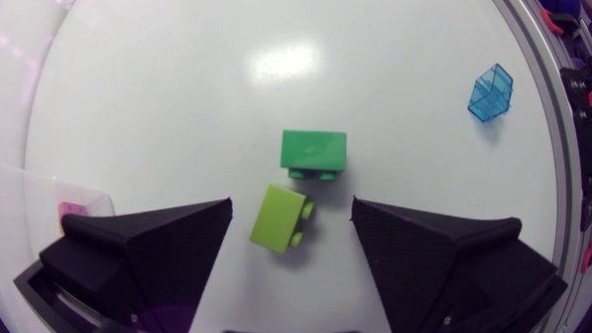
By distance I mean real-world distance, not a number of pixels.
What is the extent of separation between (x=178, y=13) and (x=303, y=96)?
0.165 meters

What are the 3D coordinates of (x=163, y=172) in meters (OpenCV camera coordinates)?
(-0.101, 0.007, 0.150)

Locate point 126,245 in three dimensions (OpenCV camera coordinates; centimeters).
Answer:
(-4.0, 2.0, 4.0)

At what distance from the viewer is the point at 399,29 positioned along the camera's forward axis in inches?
5.42

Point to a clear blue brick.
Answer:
[491,91]

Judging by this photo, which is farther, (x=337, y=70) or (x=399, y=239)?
(x=337, y=70)

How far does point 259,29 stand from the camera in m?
0.151

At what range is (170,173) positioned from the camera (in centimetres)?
14.9

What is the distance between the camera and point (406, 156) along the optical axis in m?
0.131

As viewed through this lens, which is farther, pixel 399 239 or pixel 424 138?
pixel 424 138

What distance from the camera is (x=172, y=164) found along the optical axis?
0.490 ft

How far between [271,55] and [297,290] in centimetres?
16.4

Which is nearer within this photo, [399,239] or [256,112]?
[399,239]

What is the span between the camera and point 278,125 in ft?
0.466

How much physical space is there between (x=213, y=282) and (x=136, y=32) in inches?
10.46

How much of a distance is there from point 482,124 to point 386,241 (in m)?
0.132

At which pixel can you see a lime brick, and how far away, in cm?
(280, 219), 10.8 cm

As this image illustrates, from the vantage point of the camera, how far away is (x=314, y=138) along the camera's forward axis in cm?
10.6

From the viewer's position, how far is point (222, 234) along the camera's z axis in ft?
0.327

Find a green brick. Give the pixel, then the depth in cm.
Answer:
(315, 154), 10.6 cm
